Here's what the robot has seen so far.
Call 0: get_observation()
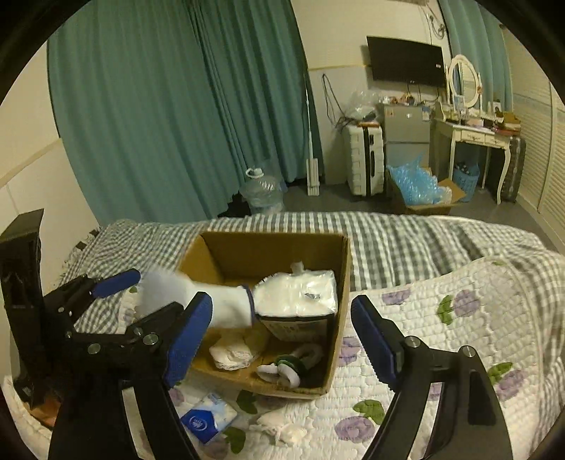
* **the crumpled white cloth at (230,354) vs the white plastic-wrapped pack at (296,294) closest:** white plastic-wrapped pack
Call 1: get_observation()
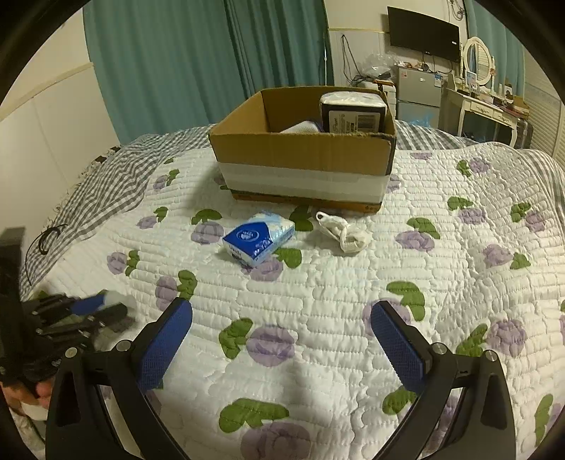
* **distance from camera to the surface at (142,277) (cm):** 24.4
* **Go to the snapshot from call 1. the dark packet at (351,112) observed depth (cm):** 23.1
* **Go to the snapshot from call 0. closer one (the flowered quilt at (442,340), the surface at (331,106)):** flowered quilt at (442,340)
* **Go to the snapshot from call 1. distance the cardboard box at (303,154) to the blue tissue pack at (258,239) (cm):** 10.5
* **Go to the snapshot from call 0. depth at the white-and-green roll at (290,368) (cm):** 21.4
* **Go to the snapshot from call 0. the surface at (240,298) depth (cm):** 20.8
